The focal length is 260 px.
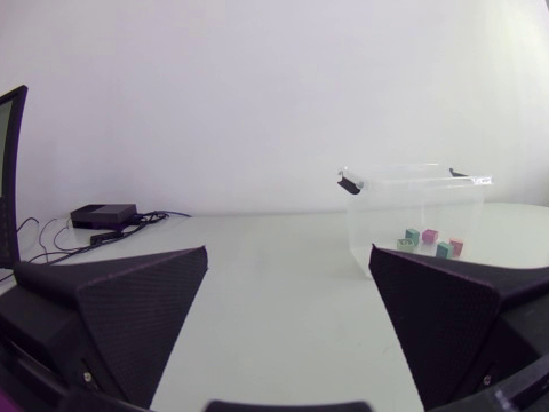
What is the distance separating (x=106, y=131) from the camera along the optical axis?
788 millimetres

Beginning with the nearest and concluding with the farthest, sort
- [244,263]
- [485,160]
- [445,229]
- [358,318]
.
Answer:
[358,318]
[445,229]
[244,263]
[485,160]

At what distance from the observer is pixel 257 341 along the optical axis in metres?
0.302

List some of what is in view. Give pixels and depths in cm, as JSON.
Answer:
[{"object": "container", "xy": [419, 212], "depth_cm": 37.6}, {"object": "black box", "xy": [102, 214], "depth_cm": 69.7}]

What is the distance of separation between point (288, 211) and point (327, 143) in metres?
0.244

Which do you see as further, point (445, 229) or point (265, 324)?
point (445, 229)

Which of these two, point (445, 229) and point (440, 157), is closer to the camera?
point (445, 229)

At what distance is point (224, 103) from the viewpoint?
0.745m

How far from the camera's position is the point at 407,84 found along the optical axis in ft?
2.252

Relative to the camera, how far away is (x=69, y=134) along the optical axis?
0.799m

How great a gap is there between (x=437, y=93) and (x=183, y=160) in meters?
0.881

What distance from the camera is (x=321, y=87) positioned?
0.713 meters

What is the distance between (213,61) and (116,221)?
58.6cm

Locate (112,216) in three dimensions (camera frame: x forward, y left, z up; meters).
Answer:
(0.697, 0.505, -0.042)

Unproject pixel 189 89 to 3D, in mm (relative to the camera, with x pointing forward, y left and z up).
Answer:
(738, 277, 365)

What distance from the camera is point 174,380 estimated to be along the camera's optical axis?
0.230 m

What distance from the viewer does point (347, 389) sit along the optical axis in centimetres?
21.5

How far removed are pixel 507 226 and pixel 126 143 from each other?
1.262 meters
